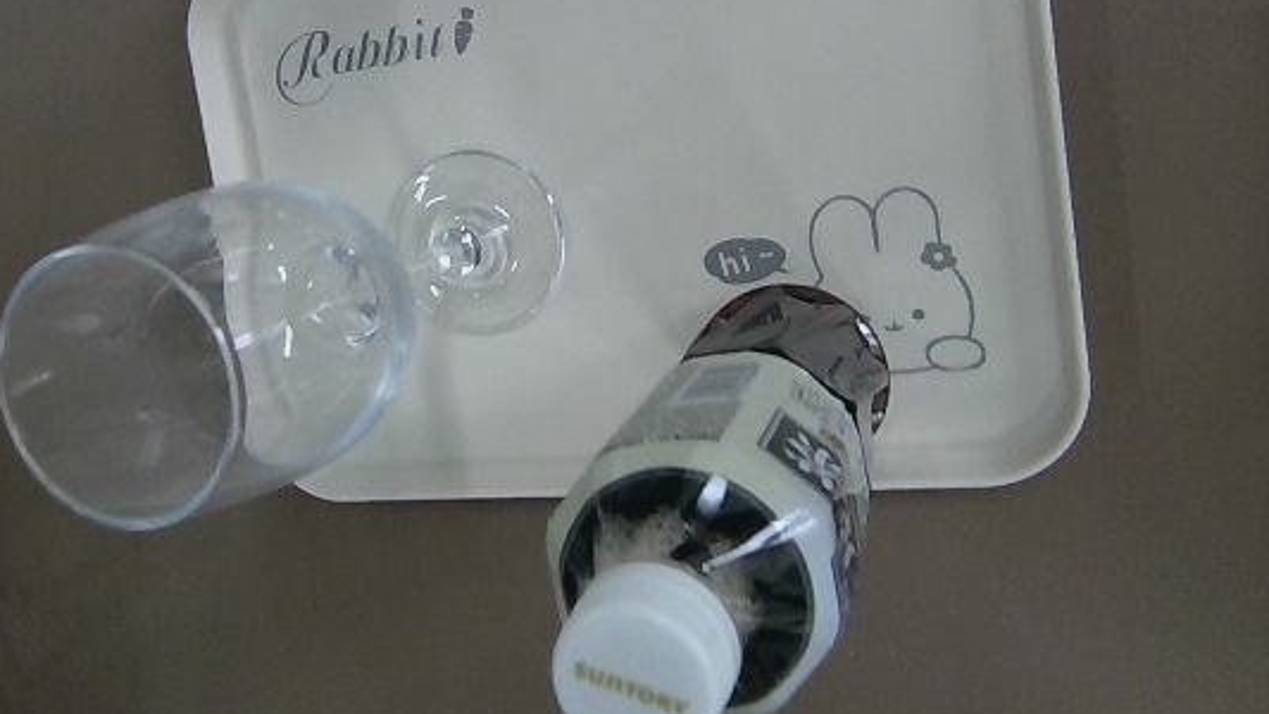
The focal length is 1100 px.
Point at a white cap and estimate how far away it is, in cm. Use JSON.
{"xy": [648, 648], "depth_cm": 19.2}
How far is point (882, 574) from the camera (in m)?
0.37
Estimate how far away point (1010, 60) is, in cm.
33.3
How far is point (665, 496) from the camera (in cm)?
21.9
